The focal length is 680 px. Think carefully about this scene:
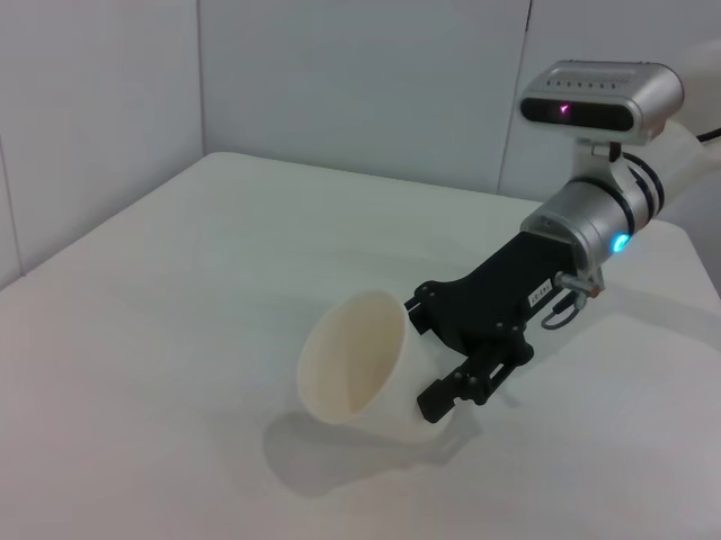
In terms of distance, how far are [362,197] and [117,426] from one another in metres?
0.455

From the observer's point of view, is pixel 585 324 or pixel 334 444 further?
pixel 585 324

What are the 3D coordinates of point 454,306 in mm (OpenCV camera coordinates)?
(60, 20, 402)

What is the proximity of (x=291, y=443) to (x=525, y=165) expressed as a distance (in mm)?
521

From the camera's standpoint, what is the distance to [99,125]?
67.5cm

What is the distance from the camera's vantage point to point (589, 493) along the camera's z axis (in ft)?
1.348

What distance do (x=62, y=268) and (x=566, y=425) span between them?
42.6 centimetres

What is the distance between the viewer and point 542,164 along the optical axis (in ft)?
2.675

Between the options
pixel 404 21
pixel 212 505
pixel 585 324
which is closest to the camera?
pixel 212 505

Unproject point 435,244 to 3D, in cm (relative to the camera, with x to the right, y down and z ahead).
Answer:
(8.5, -2.9, 70.7)

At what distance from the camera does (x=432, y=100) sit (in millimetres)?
810

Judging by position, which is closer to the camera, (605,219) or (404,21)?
(605,219)

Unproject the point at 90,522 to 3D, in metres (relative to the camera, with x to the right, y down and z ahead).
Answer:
(-0.136, 0.130, 0.359)

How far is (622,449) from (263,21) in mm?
616

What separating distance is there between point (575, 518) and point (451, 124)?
53.0 cm

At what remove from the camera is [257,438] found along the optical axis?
0.426 metres

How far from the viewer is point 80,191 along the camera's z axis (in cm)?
66.3

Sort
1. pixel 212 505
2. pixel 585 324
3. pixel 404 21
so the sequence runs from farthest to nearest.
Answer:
1. pixel 404 21
2. pixel 585 324
3. pixel 212 505

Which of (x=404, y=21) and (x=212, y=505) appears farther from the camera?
(x=404, y=21)

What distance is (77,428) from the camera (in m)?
0.420

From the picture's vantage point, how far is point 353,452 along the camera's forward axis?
0.422 m

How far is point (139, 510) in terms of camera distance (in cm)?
36.8

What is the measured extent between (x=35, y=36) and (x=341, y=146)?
0.387 metres
